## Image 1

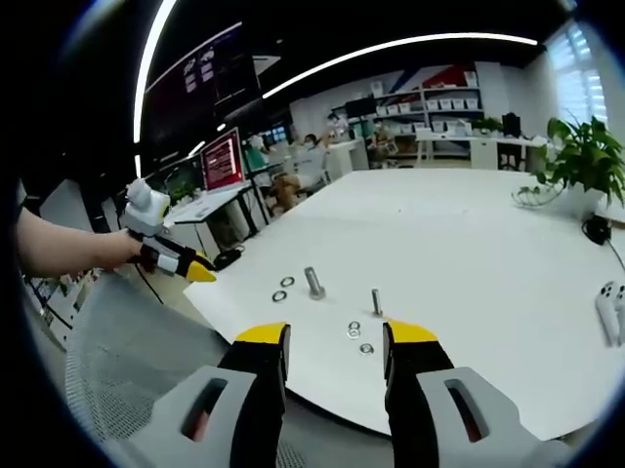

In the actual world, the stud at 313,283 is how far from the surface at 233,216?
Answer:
Estimated: 2250 mm.
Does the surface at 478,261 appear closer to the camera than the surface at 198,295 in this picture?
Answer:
yes
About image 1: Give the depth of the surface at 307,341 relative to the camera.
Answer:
309 mm or so.
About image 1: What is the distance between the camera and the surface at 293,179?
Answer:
I'd say 2945 mm.
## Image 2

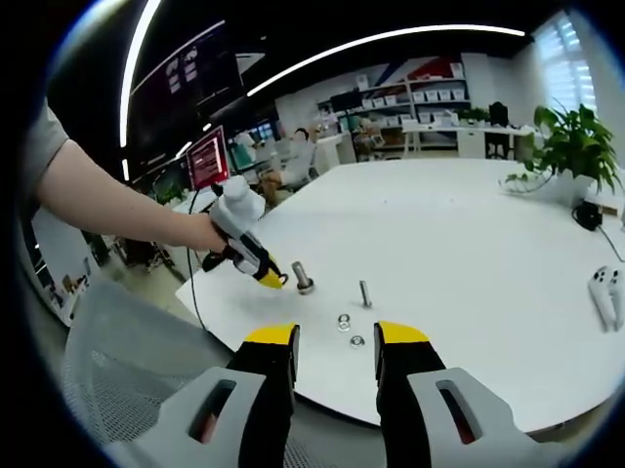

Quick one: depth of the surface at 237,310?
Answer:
398 mm, roughly.
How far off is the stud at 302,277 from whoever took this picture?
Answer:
The camera is 385 mm from the stud at 302,277.
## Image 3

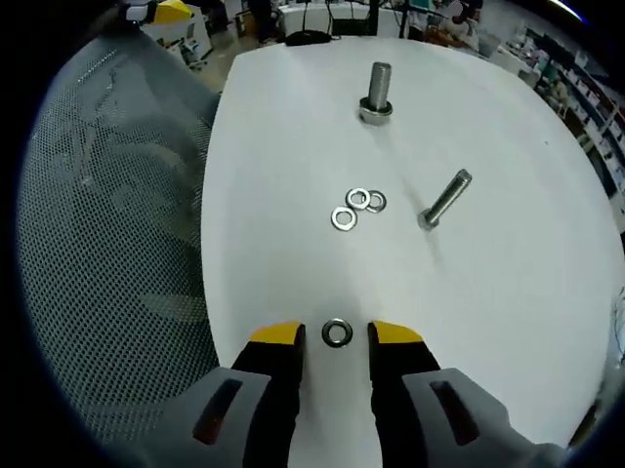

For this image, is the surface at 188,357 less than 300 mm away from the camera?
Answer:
yes
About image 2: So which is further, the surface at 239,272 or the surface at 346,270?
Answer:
Probably the surface at 239,272.
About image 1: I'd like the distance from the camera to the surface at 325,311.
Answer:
It's 363 mm away.
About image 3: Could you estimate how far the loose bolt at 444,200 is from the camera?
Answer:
Approximately 118 mm.
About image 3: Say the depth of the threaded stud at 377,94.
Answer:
Roughly 165 mm from the viewpoint.
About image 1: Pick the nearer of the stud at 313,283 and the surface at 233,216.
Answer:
That would be the stud at 313,283.
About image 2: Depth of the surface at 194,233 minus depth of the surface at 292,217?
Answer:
-494 mm, approximately.
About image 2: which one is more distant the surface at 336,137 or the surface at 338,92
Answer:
The surface at 338,92 sits farther back.
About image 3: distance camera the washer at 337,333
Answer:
Maybe 122 mm.
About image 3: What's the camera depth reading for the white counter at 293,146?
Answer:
Roughly 184 mm.
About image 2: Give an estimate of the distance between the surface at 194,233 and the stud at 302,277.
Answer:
It comes to 211 mm.
